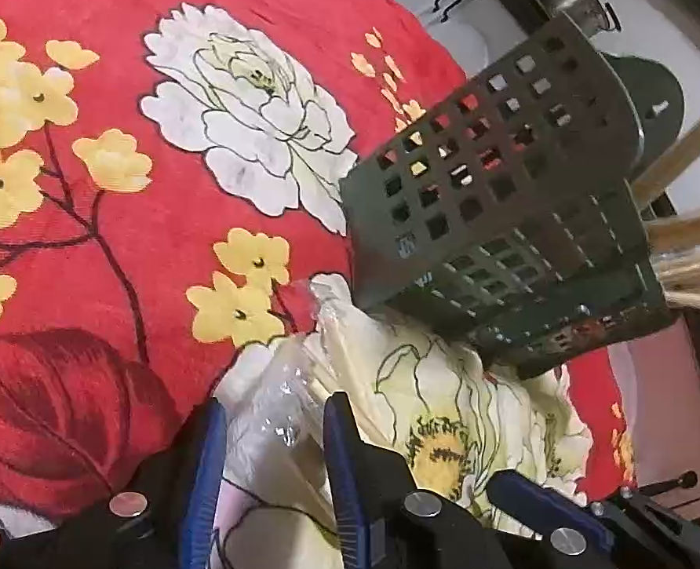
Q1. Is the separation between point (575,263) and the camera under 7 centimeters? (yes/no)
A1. No.

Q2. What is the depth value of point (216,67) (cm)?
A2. Somewhere near 16.7 centimeters.

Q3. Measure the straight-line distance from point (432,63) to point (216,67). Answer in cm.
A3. Straight line: 32.1 centimeters.

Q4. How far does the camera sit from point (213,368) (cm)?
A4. About 11.5 centimeters from the camera.

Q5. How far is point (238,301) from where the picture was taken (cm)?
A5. I'd say 13.0 centimeters.

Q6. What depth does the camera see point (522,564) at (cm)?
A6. Point (522,564) sits about 6.9 centimeters away.

